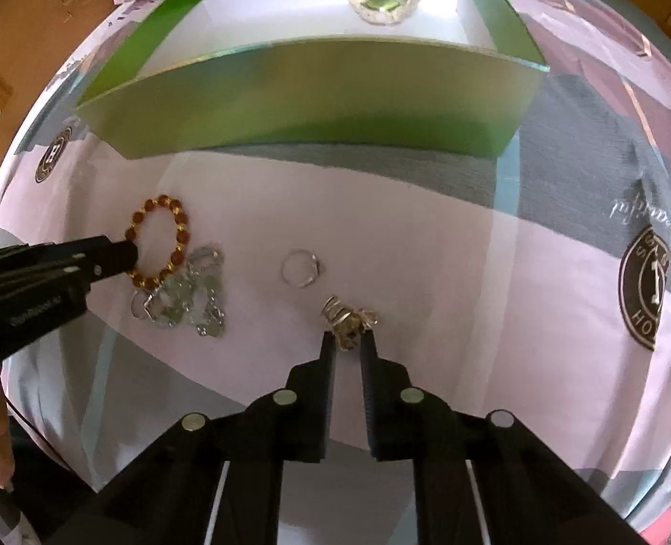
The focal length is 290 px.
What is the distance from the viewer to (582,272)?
0.122 meters

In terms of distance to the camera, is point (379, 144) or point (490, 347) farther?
point (379, 144)

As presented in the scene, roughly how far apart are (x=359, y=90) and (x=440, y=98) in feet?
0.121

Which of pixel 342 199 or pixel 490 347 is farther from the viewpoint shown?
pixel 342 199

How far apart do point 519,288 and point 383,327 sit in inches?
2.83

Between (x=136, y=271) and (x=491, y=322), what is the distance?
0.666 feet

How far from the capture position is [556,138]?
141 mm

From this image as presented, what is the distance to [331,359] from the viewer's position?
0.102 m

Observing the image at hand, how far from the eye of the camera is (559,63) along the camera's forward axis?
15.2 centimetres

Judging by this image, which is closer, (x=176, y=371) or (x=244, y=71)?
(x=244, y=71)

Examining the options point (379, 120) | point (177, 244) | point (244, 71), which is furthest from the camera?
point (177, 244)

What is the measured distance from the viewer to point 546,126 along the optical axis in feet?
0.473

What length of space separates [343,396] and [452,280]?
0.074 meters

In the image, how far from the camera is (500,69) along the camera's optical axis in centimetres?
8.3

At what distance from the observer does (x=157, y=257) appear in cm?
15.5

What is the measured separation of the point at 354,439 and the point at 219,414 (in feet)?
0.224

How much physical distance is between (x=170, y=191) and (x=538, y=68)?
0.693ft

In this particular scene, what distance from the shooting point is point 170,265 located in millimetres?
150

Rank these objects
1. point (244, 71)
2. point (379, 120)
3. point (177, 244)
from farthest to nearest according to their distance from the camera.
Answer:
point (177, 244) > point (379, 120) > point (244, 71)

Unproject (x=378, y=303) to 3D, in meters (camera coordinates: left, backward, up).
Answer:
(-0.019, -0.133, -0.014)

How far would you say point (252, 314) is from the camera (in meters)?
0.139

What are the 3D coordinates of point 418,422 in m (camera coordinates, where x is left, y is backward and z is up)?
(-0.022, -0.068, -0.040)

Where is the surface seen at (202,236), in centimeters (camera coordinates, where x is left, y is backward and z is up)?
(7.5, -15.3, 2.0)
